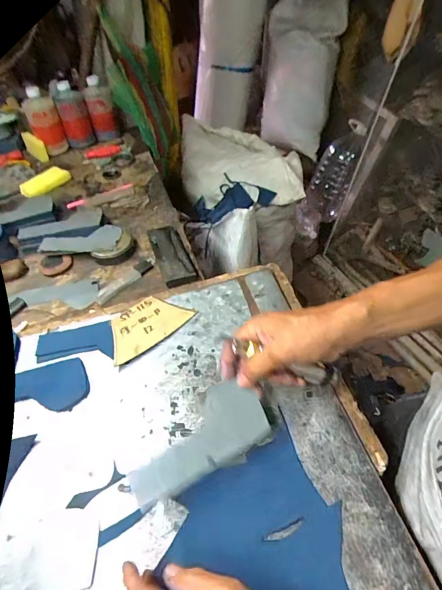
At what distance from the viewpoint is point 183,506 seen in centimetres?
36.0

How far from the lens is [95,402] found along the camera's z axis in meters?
0.44

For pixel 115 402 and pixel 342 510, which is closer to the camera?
pixel 342 510

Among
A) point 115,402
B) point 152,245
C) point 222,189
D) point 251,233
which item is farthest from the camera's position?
point 222,189

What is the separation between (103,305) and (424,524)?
48.6 cm

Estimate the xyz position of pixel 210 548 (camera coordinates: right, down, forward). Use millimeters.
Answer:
(-9, 231, 332)

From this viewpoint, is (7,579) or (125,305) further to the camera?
(125,305)

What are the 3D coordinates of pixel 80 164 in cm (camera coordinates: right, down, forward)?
(-35.5, -33.0, 91.9)

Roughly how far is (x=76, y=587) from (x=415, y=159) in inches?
71.20

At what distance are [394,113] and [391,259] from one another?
599mm

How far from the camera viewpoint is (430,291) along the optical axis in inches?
13.34

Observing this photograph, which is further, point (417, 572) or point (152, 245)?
point (152, 245)

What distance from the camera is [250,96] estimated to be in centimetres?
207.8

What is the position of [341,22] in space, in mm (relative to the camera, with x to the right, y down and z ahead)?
(559, -1266, 1695)

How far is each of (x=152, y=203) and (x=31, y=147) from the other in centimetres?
40.6

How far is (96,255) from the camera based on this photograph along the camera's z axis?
626 millimetres

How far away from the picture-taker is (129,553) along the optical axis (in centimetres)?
33.6

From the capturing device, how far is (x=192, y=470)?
1.109 feet

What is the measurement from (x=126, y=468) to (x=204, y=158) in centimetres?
99.5

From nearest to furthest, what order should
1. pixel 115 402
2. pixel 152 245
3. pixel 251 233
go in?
pixel 115 402 < pixel 152 245 < pixel 251 233

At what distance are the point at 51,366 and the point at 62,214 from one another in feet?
1.32

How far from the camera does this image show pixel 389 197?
5.247ft

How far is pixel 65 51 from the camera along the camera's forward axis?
0.95 metres
